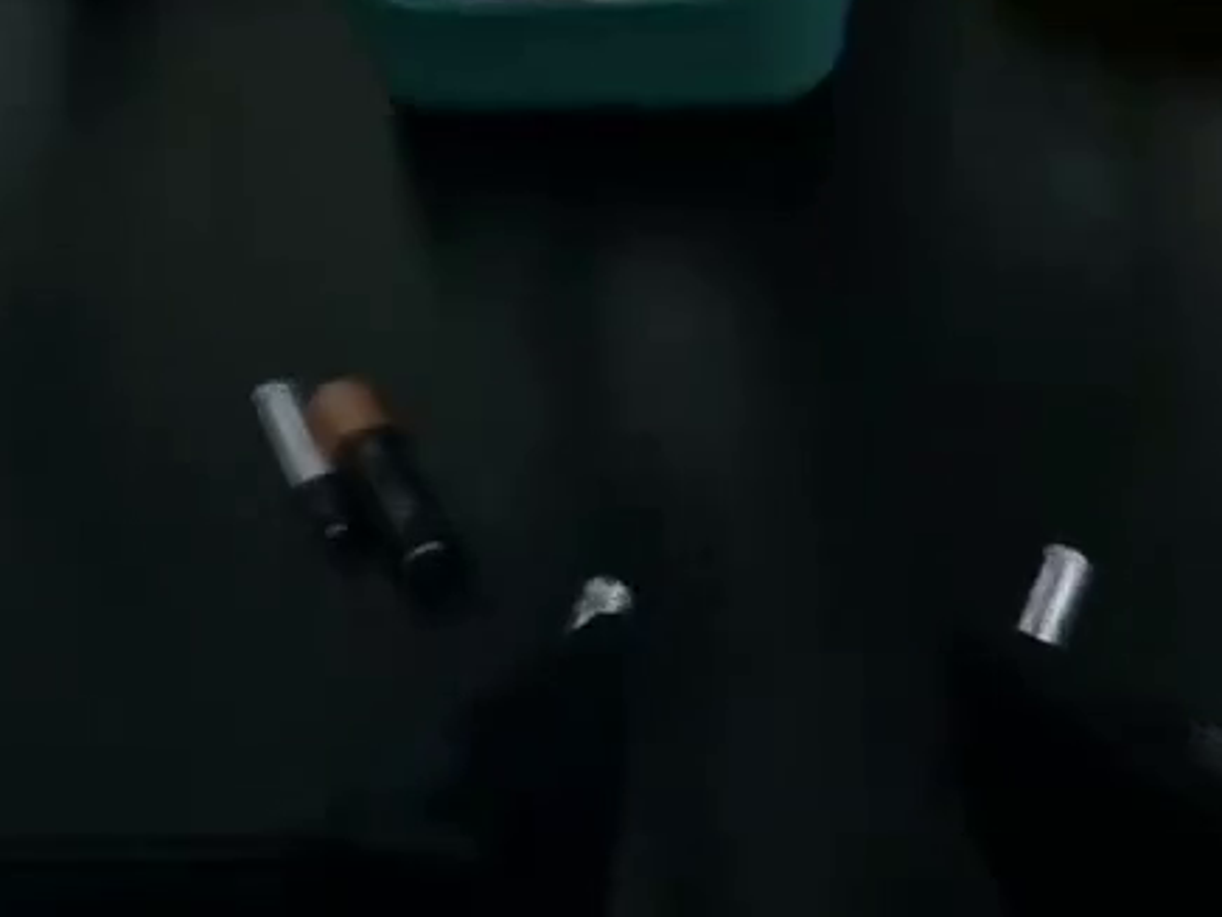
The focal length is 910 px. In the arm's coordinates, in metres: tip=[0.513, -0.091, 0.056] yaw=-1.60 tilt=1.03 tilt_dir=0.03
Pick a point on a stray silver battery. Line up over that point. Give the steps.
Stray silver battery: at (1058, 595)
Where the gripper would land: (785, 788)
Gap right in the image ~ 0.050 m
Gap up in the image ~ 0.032 m
Image right, in the arm's axes = (cos(yaw), sin(yaw)) = (cos(-1.60), sin(-1.60)) = (-0.029, -1.000)
Image up, in the arm's axes = (-sin(yaw), cos(yaw)) = (1.000, -0.029)
Move = gap right * image right + gap up * image up = 0.050 * (-0.029, -1.000) + 0.032 * (1.000, -0.029) = (0.031, -0.051) m
Goal = tip + move = (0.513, -0.091) + (0.031, -0.051) = (0.544, -0.142) m
Length of the move = sqrt(0.031**2 + (-0.051)**2) = 0.060 m
Already lined up (within 0.02 m)? 0.060 >= 0.02, so no
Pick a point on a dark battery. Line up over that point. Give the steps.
Dark battery: at (385, 486)
Where the gripper would land: (785, 788)
Gap right in the image ~ -0.074 m
Gap up in the image ~ 0.057 m
Image right, in the arm's axes = (cos(yaw), sin(yaw)) = (cos(-1.60), sin(-1.60)) = (-0.029, -1.000)
Image up, in the arm's axes = (-sin(yaw), cos(yaw)) = (1.000, -0.029)
Move = gap right * image right + gap up * image up = -0.074 * (-0.029, -1.000) + 0.057 * (1.000, -0.029) = (0.059, 0.072) m
Goal = tip + move = (0.513, -0.091) + (0.059, 0.072) = (0.572, -0.019) m
Length of the move = sqrt(0.059**2 + 0.072**2) = 0.093 m
Already lined up (within 0.02 m)? 0.093 >= 0.02, so no
